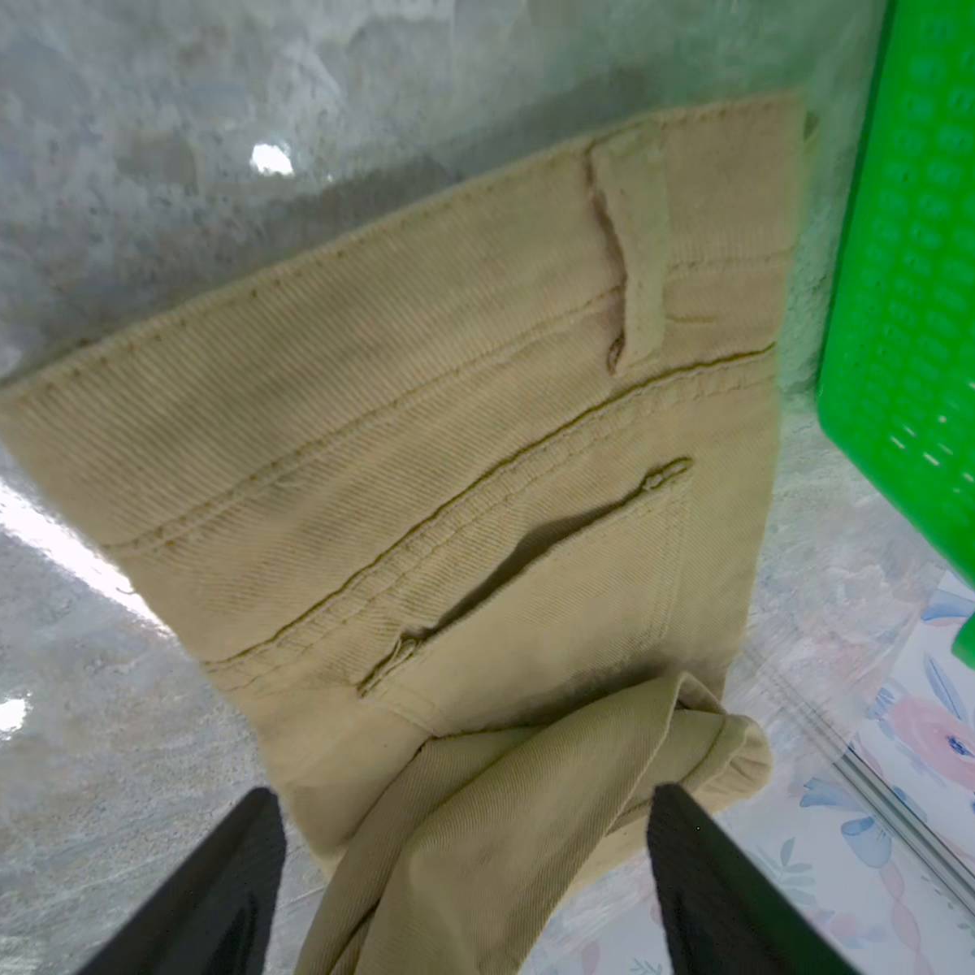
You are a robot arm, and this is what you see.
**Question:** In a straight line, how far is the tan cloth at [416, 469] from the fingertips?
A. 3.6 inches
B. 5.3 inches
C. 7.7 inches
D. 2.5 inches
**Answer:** D

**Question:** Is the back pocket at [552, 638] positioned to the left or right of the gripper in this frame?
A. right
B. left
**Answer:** A

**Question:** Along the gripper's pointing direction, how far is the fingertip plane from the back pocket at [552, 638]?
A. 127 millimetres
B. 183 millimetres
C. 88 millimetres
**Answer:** C

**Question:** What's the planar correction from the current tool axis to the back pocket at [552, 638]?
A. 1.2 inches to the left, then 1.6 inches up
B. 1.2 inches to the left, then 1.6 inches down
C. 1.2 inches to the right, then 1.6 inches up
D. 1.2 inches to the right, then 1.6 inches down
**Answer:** D

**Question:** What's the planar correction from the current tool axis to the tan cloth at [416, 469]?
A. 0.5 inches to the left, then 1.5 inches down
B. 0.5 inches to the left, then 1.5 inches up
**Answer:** B

